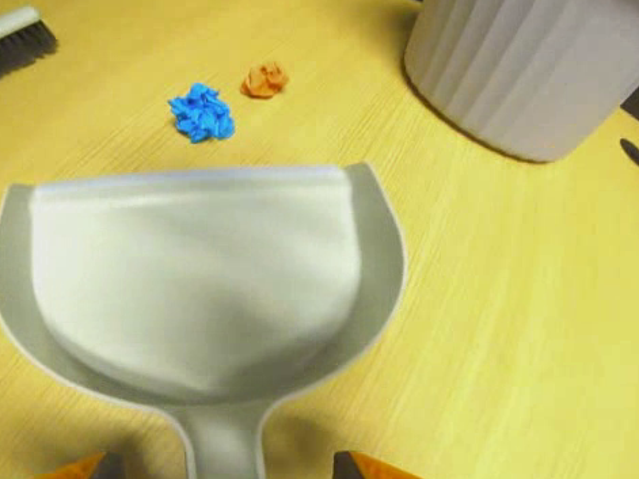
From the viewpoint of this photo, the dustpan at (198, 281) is 8.8 inches away.
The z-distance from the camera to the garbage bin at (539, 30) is 9.6 inches.
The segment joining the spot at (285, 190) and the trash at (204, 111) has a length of 3.4 inches.
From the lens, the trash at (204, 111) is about 10.8 inches away.
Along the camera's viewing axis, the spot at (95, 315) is 7.8 inches out.
